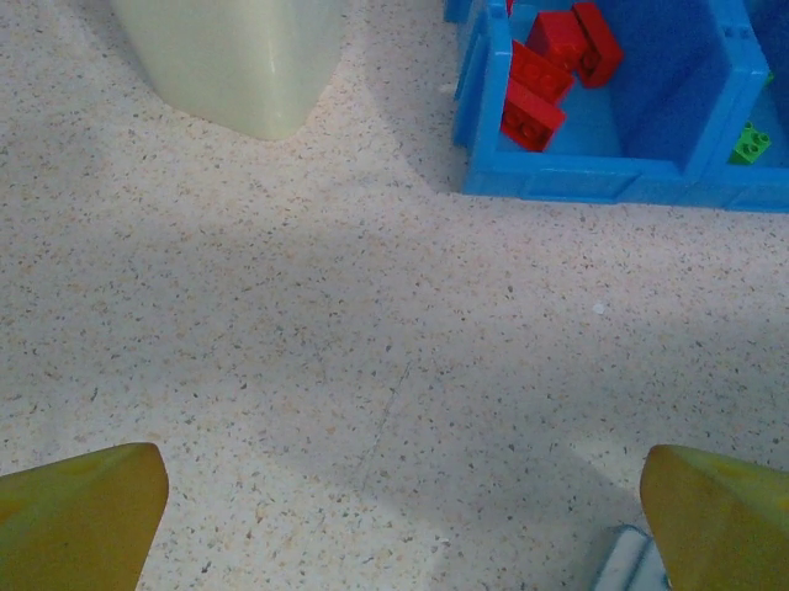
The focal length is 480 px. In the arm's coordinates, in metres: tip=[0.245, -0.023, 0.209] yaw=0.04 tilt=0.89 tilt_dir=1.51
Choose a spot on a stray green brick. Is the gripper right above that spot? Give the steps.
Stray green brick: pixel (752, 144)
Going straight down, the gripper lands at: (360, 491)
Gap right in the image ≈ 0.291 m
Gap up in the image ≈ 0.248 m
Image right, in the arm's axes = (cos(yaw), sin(yaw)) = (cos(0.04), sin(0.04)) = (0.999, 0.040)
Image up, in the arm's axes = (-sin(yaw), cos(yaw)) = (-0.040, 0.999)
Move = gap right × image right + gap up × image up = 0.291 × (0.999, 0.040) + 0.248 × (-0.040, 0.999) = (0.281, 0.259) m
New position = tip + move = (0.245, -0.023) + (0.281, 0.259) = (0.526, 0.236) m
Distance to move = √(0.281² + 0.259²) = 0.382 m
Lined up (within 0.02 m)? 0.382 ≥ 0.02, so no
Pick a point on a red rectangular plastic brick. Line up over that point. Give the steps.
Red rectangular plastic brick: pixel (533, 70)
Going straight down, the gripper lands at: (360, 491)
Gap right in the image ≈ 0.122 m
Gap up in the image ≈ 0.304 m
Image right, in the arm's axes = (cos(yaw), sin(yaw)) = (cos(0.04), sin(0.04)) = (0.999, 0.040)
Image up, in the arm's axes = (-sin(yaw), cos(yaw)) = (-0.040, 0.999)
Move = gap right × image right + gap up × image up = 0.122 × (0.999, 0.040) + 0.304 × (-0.040, 0.999) = (0.110, 0.309) m
New position = tip + move = (0.245, -0.023) + (0.110, 0.309) = (0.355, 0.286) m
Distance to move = √(0.110² + 0.309²) = 0.328 m
Lined up before moving (within 0.02 m)? 0.328 ≥ 0.02, so no
